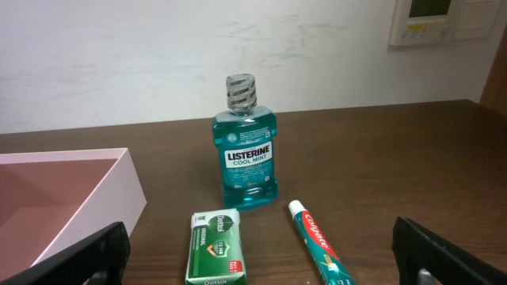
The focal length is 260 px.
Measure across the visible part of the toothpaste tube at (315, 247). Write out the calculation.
Physical size ≈ 2.1 cm
Opposite edges: (310, 251), (326, 240)
Size in the image = √((326 - 310)² + (251 - 240)²) = 19 px
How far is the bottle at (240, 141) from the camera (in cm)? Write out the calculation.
Physical size ≈ 6.9 cm
Opposite edges: (215, 144), (274, 138)
Size in the image = √((274 - 215)² + (144 - 138)²) = 59 px
Distance from the camera = focal length × physical size / size in the image = 260 × 6.9 / 59 = 30.4 cm
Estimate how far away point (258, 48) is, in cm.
56.3
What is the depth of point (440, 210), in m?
0.325
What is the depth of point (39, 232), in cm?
33.3
